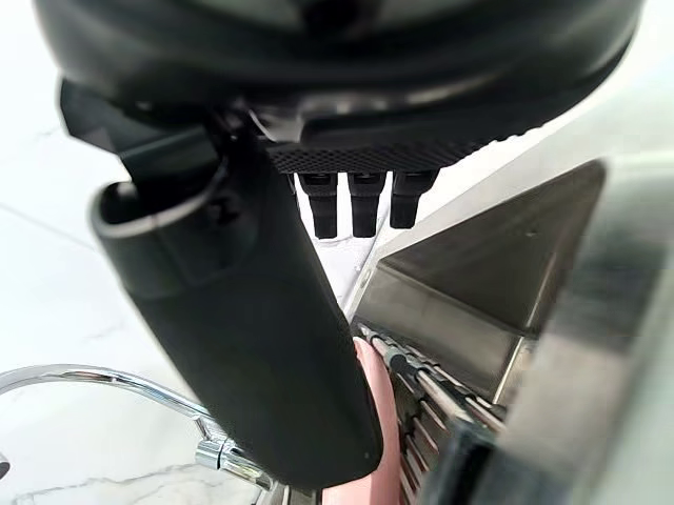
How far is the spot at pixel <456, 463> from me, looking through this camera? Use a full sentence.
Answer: The camera sees the spot at pixel <456, 463> at a depth of 2.6 in.
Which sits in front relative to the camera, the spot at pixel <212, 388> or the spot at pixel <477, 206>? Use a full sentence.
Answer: Of the two, the spot at pixel <212, 388> and the spot at pixel <477, 206>, the one nearest the camera is the spot at pixel <212, 388>.
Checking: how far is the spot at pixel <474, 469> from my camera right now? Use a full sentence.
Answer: The distance between the lens and the spot at pixel <474, 469> is 2.5 in.
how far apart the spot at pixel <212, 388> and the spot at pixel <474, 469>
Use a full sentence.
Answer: In the real scene, the spot at pixel <212, 388> and the spot at pixel <474, 469> are separated by 2.1 in, point to point.
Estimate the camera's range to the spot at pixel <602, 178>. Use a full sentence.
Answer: From where the picture was taken, the spot at pixel <602, 178> is about 2.9 in away.
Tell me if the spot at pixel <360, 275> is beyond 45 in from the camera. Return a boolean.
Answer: False
